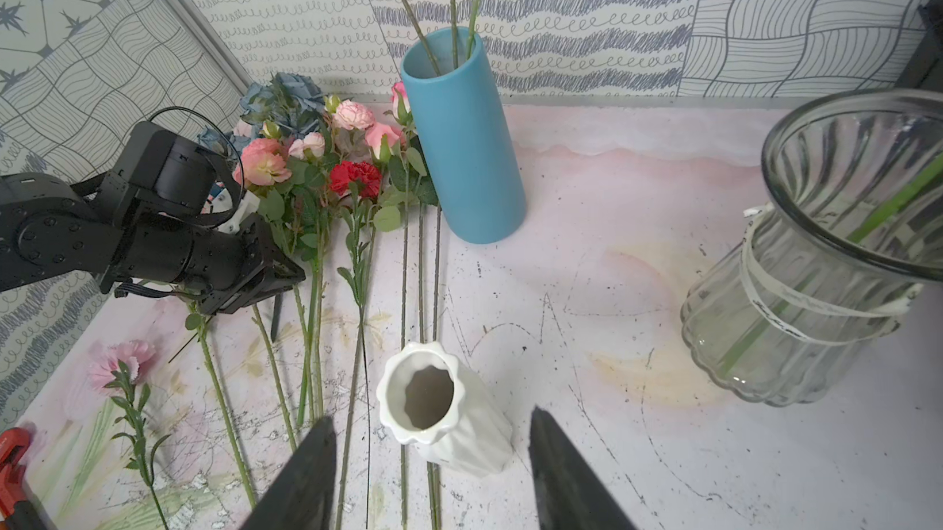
Looking at this image, which object is farther from the gripper's fingertips: the red carnation or the white vase located at <457, 419>?
red carnation
The red carnation is staying where it is; to get the blue vase located at <453, 100> there, must it go farther from the camera or closer to it?
farther
which way does the blue vase located at <453, 100> move in the image to get to the white vase located at <457, 419>, up or down?
down
Which way — left or right — should the gripper slide to line up with the blue vase located at <453, 100>?
right
